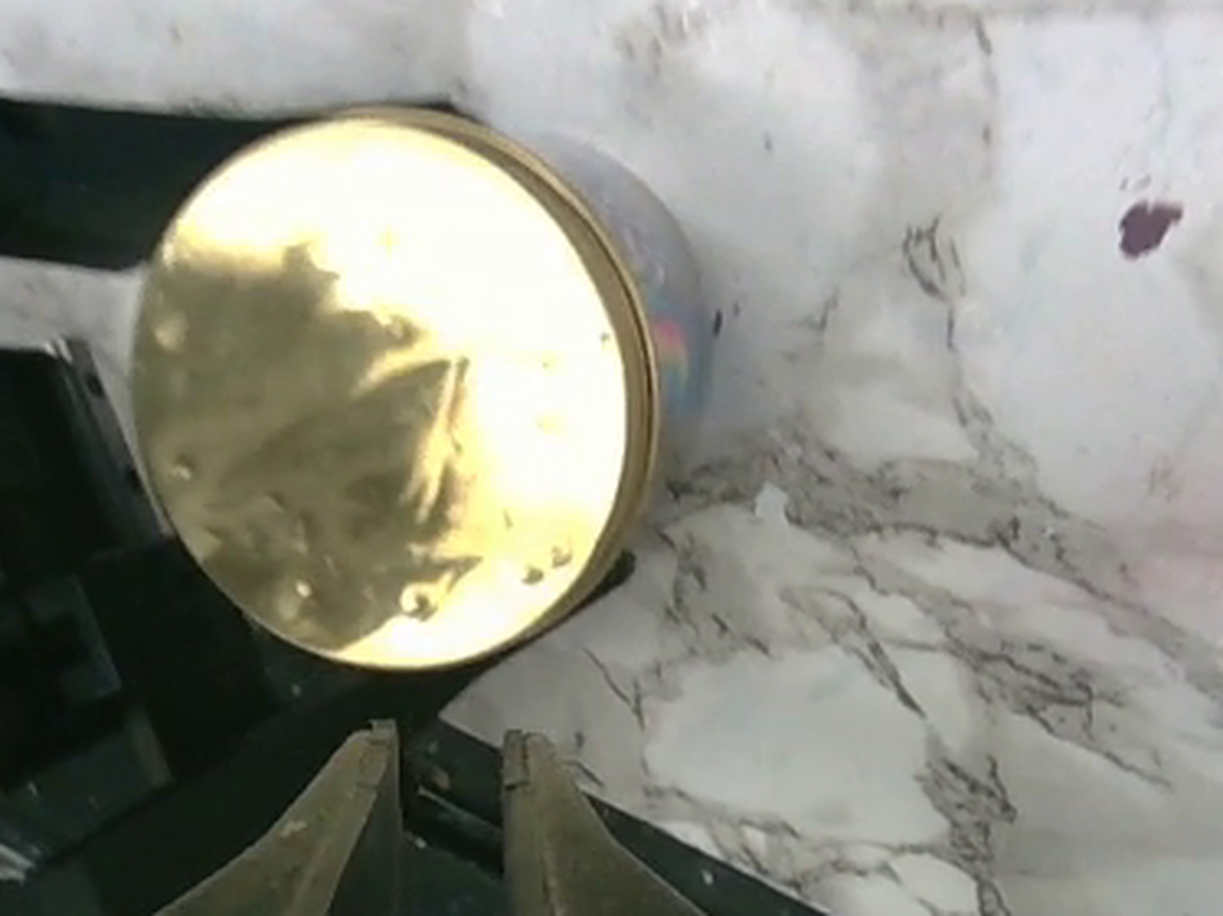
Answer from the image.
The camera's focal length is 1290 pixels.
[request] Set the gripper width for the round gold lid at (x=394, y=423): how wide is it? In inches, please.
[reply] 3.2 inches
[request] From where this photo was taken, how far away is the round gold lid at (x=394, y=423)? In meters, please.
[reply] 0.188 meters
